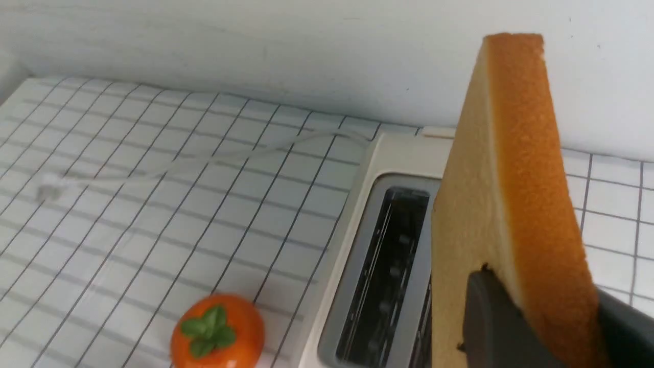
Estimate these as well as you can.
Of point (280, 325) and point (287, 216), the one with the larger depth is point (287, 216).
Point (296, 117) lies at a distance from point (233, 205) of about 139 millimeters.
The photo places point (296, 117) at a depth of 581 millimeters.
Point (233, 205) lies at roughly 525 millimeters from the camera.
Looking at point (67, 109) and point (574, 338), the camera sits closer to point (574, 338).
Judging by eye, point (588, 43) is 379 millimeters from the camera.
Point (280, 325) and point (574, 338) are 375 millimeters apart.
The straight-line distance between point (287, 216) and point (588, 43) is 320 millimeters.
